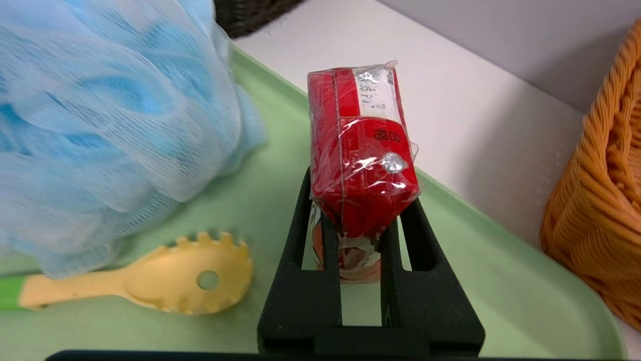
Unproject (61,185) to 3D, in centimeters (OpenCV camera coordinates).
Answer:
(-8.6, 0.1, 10.6)

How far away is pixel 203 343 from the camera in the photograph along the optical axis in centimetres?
14.9

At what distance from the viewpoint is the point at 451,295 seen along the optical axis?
73 millimetres

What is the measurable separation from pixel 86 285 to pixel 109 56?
103 mm

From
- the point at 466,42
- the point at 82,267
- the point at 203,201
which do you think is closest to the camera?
the point at 82,267

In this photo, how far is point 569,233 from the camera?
164 millimetres

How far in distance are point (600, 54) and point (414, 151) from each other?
0.528 ft

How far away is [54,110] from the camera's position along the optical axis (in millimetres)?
99

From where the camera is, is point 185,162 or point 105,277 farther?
point 105,277

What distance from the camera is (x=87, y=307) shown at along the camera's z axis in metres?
0.152

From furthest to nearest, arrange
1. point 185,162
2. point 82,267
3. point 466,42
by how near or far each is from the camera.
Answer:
point 466,42
point 82,267
point 185,162

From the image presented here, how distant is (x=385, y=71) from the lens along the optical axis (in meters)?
0.097

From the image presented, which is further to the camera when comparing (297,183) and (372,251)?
(297,183)

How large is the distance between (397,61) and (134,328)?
0.878 ft

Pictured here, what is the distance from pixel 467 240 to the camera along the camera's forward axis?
19.3cm

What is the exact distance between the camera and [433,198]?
20.4cm

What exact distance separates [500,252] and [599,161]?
8.3cm

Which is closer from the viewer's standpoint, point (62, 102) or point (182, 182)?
point (62, 102)

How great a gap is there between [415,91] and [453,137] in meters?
0.052

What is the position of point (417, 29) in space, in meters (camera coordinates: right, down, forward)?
(0.092, -0.149, 0.314)

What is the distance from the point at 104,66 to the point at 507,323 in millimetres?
211

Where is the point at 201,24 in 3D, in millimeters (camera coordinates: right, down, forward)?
(-48, -63, 128)

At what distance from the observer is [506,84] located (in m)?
0.285
